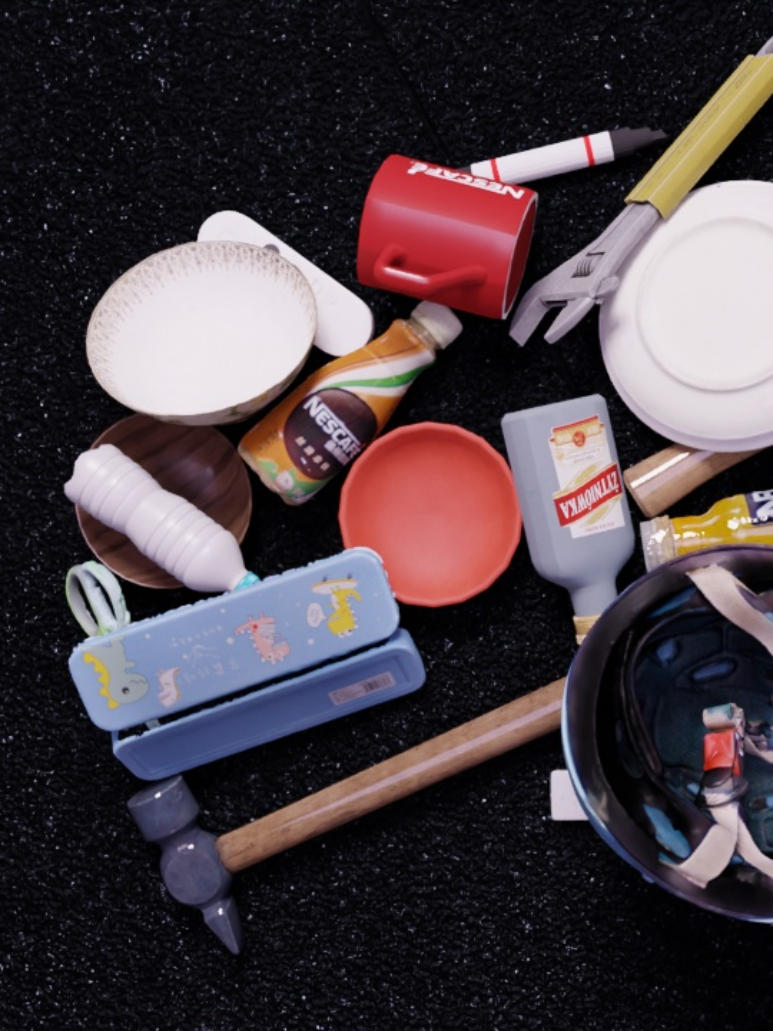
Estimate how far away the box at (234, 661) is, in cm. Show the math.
Edges: (68, 668), (424, 668)
Actual size ≈ 23.3 cm
Size in pixels = 424 - 68 = 356 px
Focal length ≈ 1310 px
Depth = focal length × actual size / size in pixels = 1310 × 23.3 / 356 = 85.7 cm
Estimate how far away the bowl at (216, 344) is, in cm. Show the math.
Edges: (85, 334), (314, 333)
Actual size ≈ 14.9 cm
Size in pixels = √((314 - 85)² + (334 - 333)²) = 229 px
Depth = focal length × actual size / size in pixels = 1310 × 14.9 / 229 = 85.2 cm
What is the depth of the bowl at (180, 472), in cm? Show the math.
Edges: (76, 509), (252, 509)
Actual size ≈ 12.0 cm
Size in pixels = 252 - 76 = 176 px
Depth = focal length × actual size / size in pixels = 1310 × 12.0 / 176 = 89.3 cm
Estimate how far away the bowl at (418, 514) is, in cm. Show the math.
Edges: (430, 421), (430, 607)
Actual size ≈ 12.5 cm
Size in pixels = 607 - 421 = 186 px
Depth = focal length × actual size / size in pixels = 1310 × 12.5 / 186 = 88.0 cm
